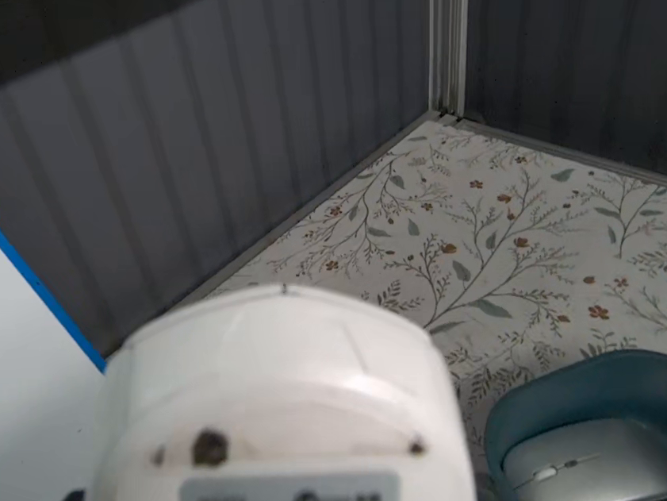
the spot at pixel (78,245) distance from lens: 495 mm
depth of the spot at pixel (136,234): 540 mm
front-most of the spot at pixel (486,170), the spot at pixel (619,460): the spot at pixel (619,460)
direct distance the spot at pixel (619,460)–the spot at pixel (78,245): 470 mm
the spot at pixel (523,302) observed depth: 540 mm
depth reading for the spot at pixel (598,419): 427 mm
